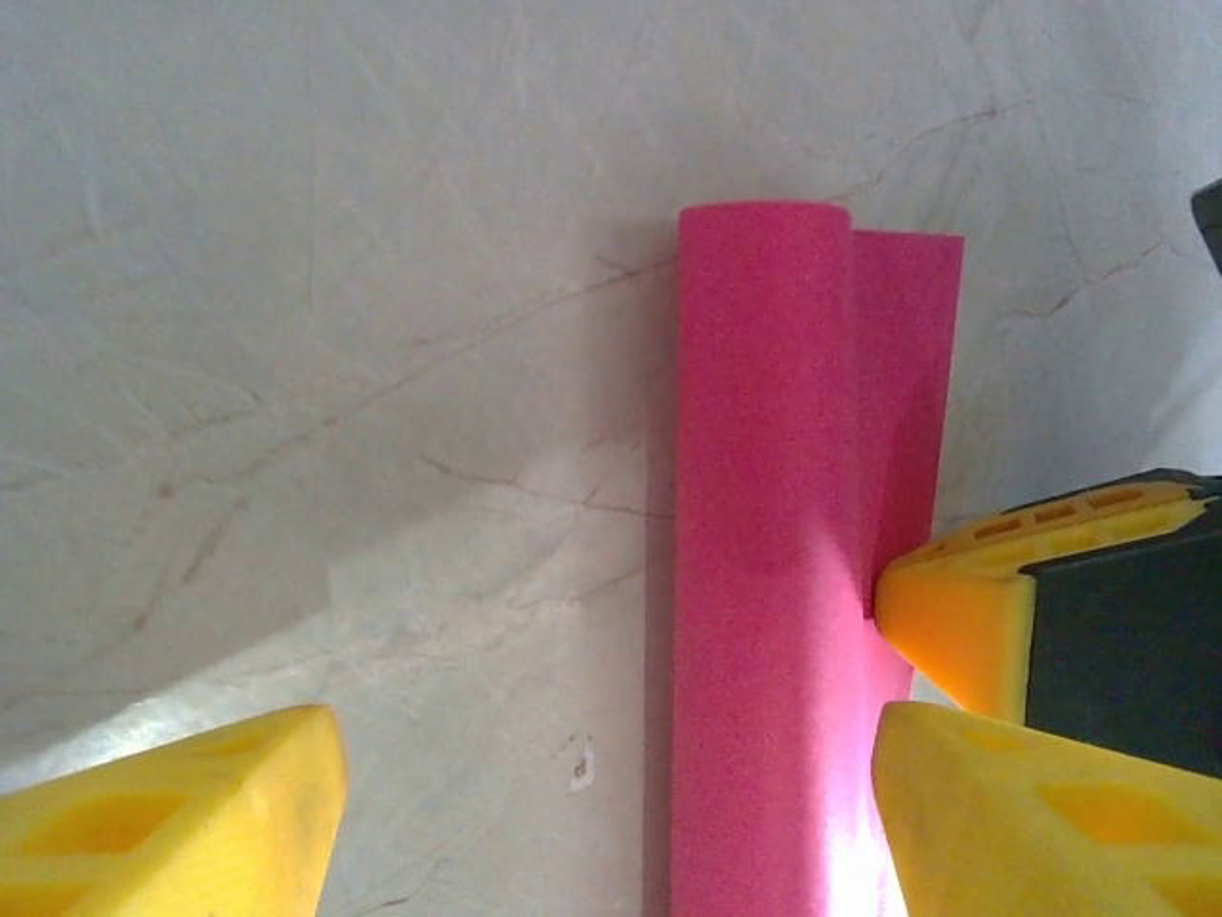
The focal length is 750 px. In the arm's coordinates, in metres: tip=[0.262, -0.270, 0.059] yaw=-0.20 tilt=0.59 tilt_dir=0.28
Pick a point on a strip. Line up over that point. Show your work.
Strip: pixel (764, 765)
Going straight down, the gripper lands at: (483, 631)
Gap right in the picture ≈ 0.039 m
Gap up in the picture ≈ -0.024 m
Picture right, in the arm's axes = (cos(yaw), sin(yaw)) = (cos(-0.20), sin(-0.20)) = (0.980, -0.199)
Picture up, in the arm's axes = (-sin(yaw), cos(yaw)) = (0.199, 0.980)
Move = gap right × picture right + gap up × picture up = 0.039 × (0.980, -0.199) + (-0.024) × (0.199, 0.980) = (0.033, -0.031) m
Goal = tip + move = (0.262, -0.270) + (0.033, -0.031) = (0.295, -0.301) m
Distance to move = √(0.033² + (-0.031)²) = 0.045 m
Already lined up (within 0.02 m)? 0.045 ≥ 0.02, so no
